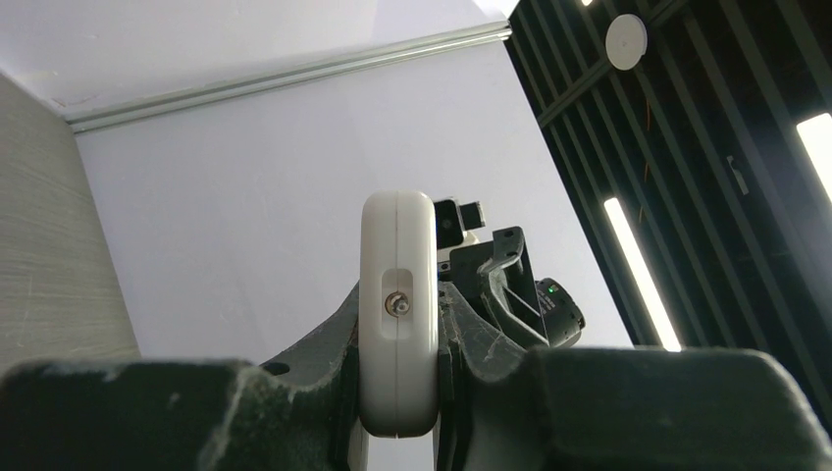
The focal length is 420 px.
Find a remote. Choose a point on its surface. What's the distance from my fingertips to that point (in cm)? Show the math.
Where the fingertips would meet: at (407, 288), depth ~ 14.9 cm
Remote: at (397, 324), depth ~ 8.7 cm
Forward = object depth - fingertip depth = 8.7 - 14.9 = -6.2 cm
Right of the fingertips ~ -0.1 cm
Down from the fingertips ~ 0.0 cm
Straight-line distance = sqrt(forward**2 + right**2 + down**2) = sqrt((-6.2)**2 + (-0.1)**2 + 0.0**2) = 6.2 cm
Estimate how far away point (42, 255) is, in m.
0.52
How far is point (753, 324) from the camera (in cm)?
195.4
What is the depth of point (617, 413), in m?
0.03
